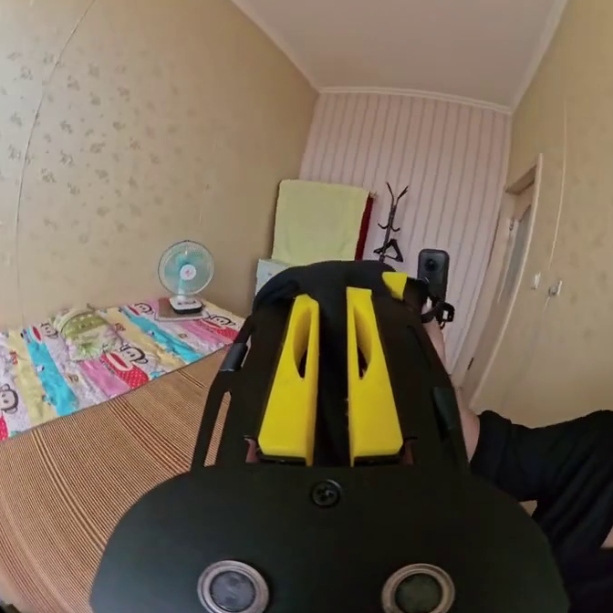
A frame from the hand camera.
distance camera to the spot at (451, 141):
193.3 centimeters
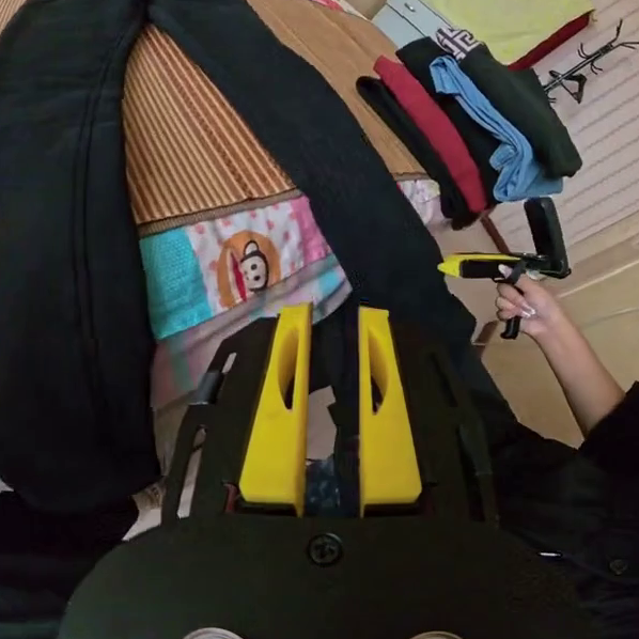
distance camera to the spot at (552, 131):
42.2 centimeters
